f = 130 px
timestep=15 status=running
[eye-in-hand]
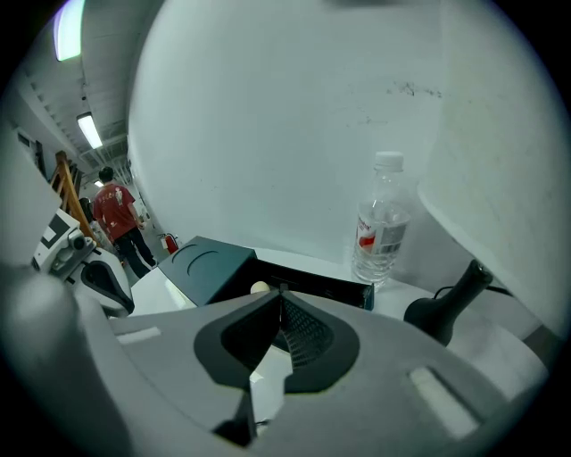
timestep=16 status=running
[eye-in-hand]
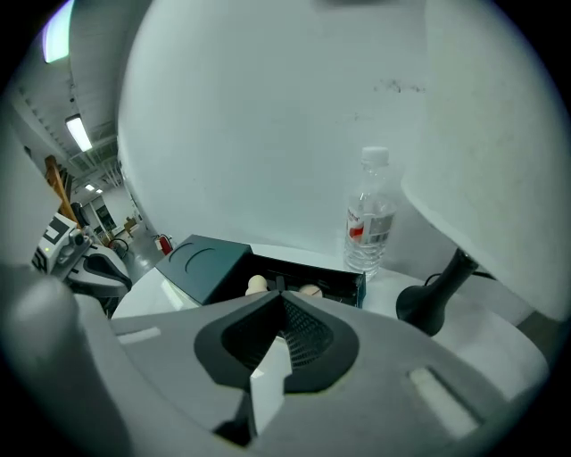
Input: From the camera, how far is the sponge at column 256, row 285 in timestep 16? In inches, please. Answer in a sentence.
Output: Its depth is about 8.9 inches.
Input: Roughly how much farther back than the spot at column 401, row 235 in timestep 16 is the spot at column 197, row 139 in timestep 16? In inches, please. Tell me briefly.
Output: 4.5 inches more distance.
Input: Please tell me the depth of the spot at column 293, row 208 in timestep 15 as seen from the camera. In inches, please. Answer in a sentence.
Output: The depth is 11.0 inches.
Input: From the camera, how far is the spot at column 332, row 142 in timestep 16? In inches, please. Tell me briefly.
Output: Around 7.1 inches.
